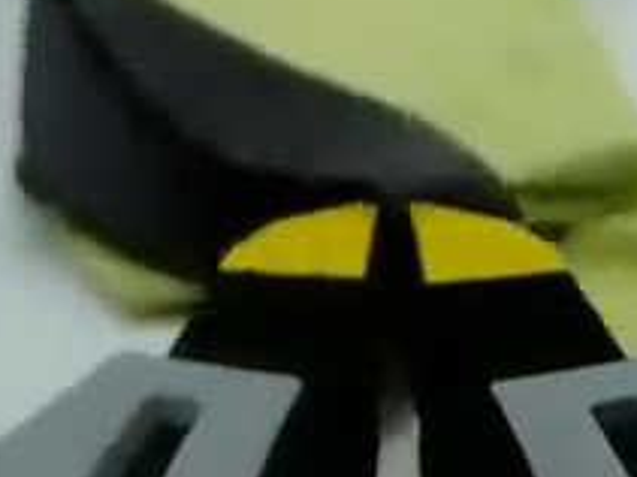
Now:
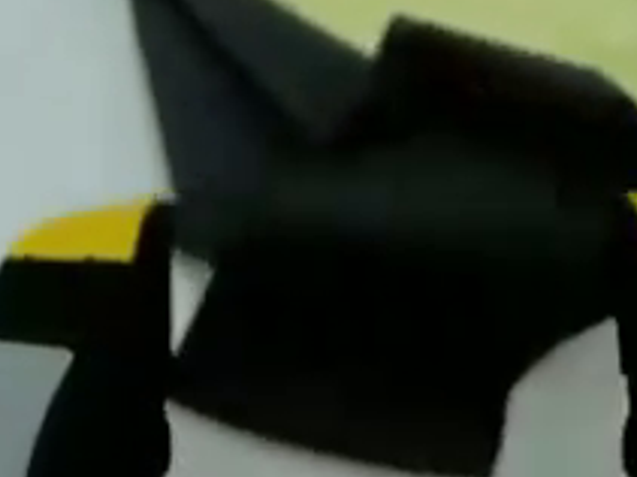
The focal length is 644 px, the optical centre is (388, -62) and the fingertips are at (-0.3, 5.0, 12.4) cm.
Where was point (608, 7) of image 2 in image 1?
[489, 16]
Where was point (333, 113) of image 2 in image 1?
[182, 101]
